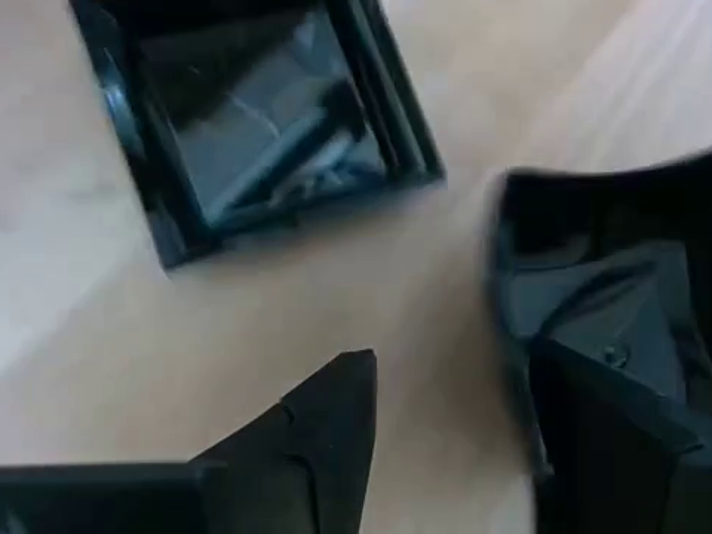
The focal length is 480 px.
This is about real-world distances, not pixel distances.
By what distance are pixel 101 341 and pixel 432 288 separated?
7.5cm

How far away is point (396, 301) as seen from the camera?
0.382ft

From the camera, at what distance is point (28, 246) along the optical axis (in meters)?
0.108

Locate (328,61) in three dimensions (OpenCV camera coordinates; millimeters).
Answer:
(-6, -49, 115)

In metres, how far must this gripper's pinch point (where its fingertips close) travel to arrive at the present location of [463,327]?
0.013

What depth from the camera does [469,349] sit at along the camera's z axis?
117 millimetres

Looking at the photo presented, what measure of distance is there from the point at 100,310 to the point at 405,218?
71mm

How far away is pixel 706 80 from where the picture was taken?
13.7cm

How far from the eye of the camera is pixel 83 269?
10.9cm

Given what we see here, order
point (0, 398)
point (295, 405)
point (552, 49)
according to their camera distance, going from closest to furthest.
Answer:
point (295, 405) → point (0, 398) → point (552, 49)

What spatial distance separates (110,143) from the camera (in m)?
0.113

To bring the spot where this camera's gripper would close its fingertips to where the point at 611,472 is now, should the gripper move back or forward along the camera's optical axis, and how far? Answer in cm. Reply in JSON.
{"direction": "back", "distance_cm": 4.0}

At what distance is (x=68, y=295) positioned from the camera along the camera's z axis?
108 millimetres

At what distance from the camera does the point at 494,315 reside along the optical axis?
0.119m

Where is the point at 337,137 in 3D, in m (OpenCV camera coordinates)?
(-0.004, -0.030, 0.114)

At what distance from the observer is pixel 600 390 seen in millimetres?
73

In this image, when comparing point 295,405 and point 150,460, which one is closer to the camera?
point 295,405

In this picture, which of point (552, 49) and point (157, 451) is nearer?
point (157, 451)

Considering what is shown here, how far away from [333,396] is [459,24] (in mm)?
105

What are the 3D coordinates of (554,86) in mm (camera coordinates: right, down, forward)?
(55, -50, 129)

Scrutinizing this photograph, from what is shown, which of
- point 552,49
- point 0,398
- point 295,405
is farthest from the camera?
point 552,49

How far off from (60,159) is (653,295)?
0.143 m

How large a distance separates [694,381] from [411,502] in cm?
7.7

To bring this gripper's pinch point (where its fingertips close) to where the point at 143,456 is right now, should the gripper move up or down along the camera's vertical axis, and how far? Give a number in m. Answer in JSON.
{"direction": "down", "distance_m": 0.020}

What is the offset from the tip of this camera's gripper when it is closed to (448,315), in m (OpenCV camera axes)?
(0.002, -0.008, 0.010)
